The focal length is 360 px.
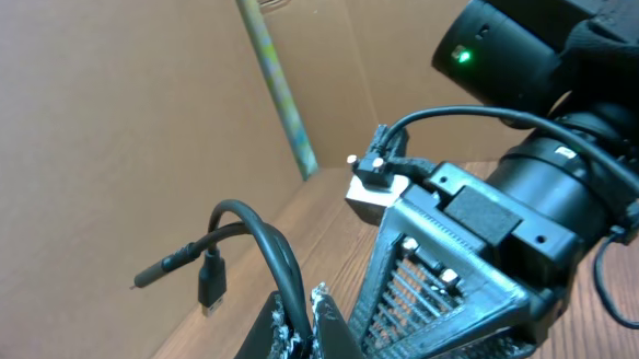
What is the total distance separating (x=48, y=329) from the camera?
48.2cm

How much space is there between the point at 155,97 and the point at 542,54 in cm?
59.8

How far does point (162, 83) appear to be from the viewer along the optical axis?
626 mm

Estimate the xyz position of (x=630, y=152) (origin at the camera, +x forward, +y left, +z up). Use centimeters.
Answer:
(16.1, -13.9, 1.2)

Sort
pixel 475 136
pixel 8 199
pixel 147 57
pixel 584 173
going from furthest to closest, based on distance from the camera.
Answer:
pixel 475 136, pixel 147 57, pixel 8 199, pixel 584 173

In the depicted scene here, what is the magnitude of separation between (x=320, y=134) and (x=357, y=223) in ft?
1.028

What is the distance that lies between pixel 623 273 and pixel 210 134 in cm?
69.1

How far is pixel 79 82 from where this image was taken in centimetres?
51.5

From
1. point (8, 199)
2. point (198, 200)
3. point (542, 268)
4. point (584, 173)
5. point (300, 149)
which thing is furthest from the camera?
point (300, 149)

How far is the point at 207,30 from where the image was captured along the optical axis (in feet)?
2.318

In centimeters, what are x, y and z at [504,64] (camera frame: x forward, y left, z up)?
(18.2, -9.4, 5.8)

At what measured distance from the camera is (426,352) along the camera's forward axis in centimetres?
13.0

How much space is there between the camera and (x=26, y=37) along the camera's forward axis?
463mm

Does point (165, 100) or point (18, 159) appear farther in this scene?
point (165, 100)

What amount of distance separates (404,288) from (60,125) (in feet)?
1.788

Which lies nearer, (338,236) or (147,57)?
(147,57)

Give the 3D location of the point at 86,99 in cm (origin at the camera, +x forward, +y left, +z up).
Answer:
(52.5, 35.1, 12.1)

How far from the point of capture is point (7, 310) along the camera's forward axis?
446 mm

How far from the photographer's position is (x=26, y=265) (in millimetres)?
463

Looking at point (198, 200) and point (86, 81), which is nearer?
point (86, 81)

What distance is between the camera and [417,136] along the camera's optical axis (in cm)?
82.0

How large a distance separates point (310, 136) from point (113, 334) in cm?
63.4

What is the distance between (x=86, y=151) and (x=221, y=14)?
1.298ft
